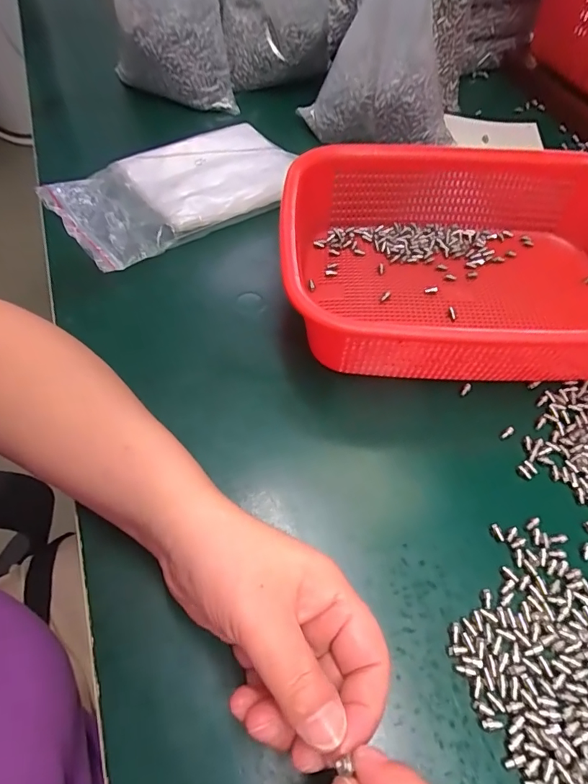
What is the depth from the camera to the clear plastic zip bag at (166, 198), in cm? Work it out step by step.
Opposite edges: (67, 233), (296, 156)
Real size across the line of sight ~ 23.1 cm
Size in pixels = sqrt((296 - 67)**2 + (233 - 156)**2) = 242 px
Focal length ~ 460 px
Distance = focal length * real size / size in pixels = 460 * 23.1 / 242 = 43.9 cm
